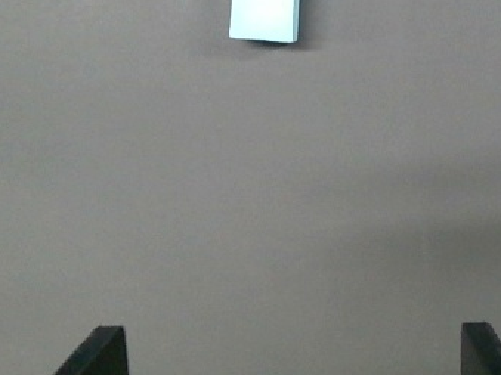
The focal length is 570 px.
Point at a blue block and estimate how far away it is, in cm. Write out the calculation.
Location: (263, 14)
Endpoints: (232, 3), (297, 7)
Span in pixels = √((297 − 232)² + (7 − 3)²) = 65 px
Actual span ≈ 5.8 cm
Depth = focal length × actual span ÷ span in pixels = 570 × 5.8 ÷ 65 = 50.9 cm
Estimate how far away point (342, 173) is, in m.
0.596
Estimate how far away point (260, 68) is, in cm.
57.7
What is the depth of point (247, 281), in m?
0.620
